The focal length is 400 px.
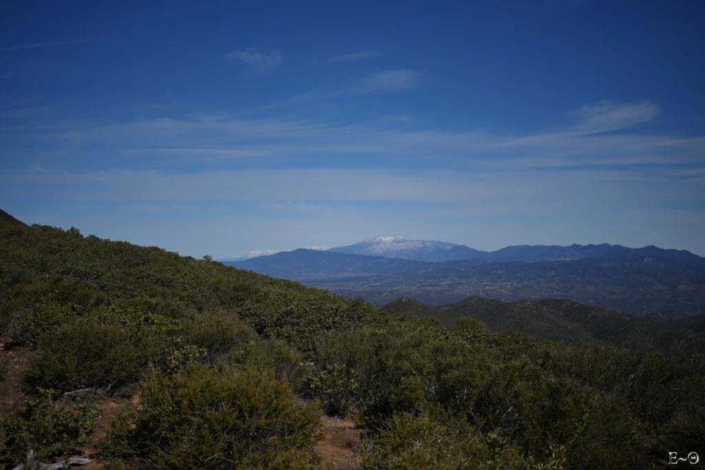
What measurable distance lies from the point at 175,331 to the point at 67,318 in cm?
224

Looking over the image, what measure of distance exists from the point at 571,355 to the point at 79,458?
372 inches

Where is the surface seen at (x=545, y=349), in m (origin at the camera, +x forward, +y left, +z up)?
(9.99, -4.84, -2.88)

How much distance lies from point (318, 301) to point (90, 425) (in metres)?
10.2

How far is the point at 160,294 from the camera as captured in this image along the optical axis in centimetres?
1352

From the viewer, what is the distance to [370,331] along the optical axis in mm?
9234

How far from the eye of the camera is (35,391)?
634cm

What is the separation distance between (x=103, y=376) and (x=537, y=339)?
1373 centimetres

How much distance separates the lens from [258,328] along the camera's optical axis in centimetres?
1246

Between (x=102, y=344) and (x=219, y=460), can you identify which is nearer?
(x=219, y=460)

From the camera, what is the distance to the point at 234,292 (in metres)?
17.2

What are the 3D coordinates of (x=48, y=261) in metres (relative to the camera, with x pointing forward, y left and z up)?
(14.63, 11.17, -0.99)

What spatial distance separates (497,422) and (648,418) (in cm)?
456

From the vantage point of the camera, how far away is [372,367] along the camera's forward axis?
7484 mm

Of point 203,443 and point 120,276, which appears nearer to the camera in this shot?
point 203,443

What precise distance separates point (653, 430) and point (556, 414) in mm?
3457

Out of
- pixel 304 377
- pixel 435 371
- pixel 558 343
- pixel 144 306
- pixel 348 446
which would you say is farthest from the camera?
pixel 558 343

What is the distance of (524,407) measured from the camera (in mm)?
5539

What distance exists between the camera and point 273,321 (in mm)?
12352

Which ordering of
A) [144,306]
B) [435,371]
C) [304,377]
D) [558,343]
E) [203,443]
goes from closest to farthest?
[203,443] → [435,371] → [304,377] → [144,306] → [558,343]

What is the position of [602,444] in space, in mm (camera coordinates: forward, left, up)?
(5469, -3436, -2873)

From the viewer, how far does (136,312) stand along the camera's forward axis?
966 centimetres

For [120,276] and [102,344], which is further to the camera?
[120,276]
